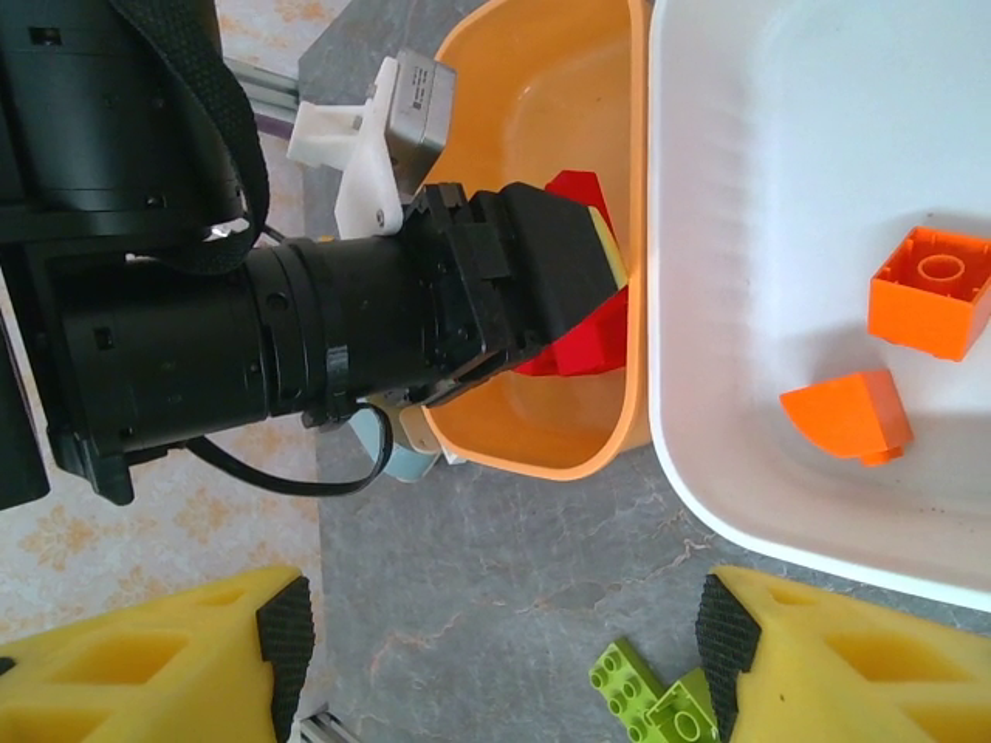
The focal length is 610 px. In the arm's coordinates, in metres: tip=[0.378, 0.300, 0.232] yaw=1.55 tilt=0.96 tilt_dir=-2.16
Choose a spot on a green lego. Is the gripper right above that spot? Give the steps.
Green lego: pixel (621, 674)
Spot straight below the gripper: (930, 462)
Error right in the image ≈ -0.142 m
Error up in the image ≈ -0.132 m
Image right, in the arm's axes = (cos(yaw), sin(yaw)) = (cos(1.55), sin(1.55)) = (0.021, 1.000)
Image up, in the arm's axes = (-sin(yaw), cos(yaw)) = (-1.000, 0.021)
Move = error right × image right + error up × image up = -0.142 × (0.021, 1.000) + (-0.132) × (-1.000, 0.021) = (0.129, -0.145) m
New position = tip + move = (0.378, 0.300) + (0.129, -0.145) = (0.507, 0.155) m
Length of the move = √(0.129² + (-0.145)²) = 0.194 m
Lined up (within 0.02 m)? 0.194 ≥ 0.02, so no
